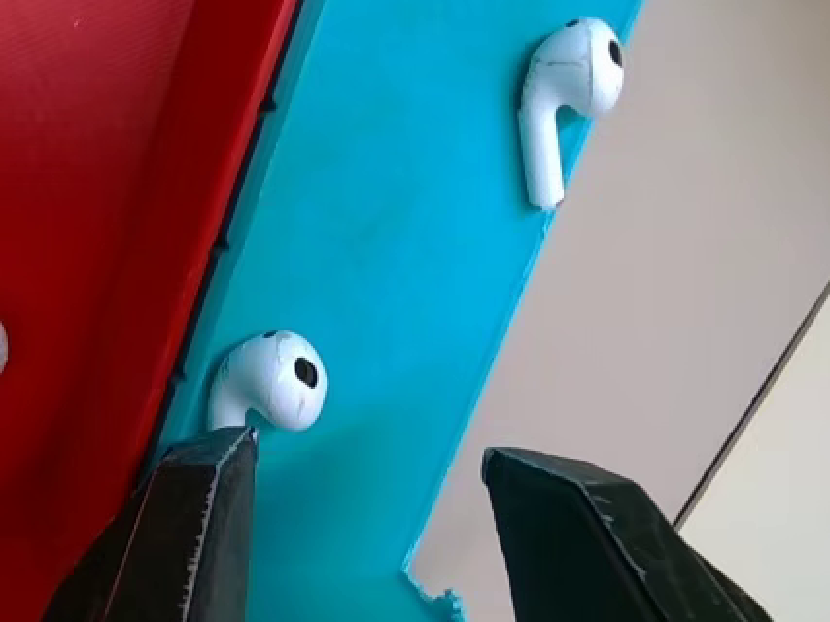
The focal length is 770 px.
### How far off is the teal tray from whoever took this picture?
That's 0.130 m.

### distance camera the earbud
0.111 m.

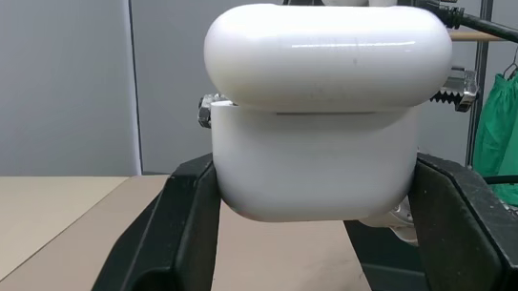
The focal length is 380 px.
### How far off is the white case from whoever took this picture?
That's 0.080 m.

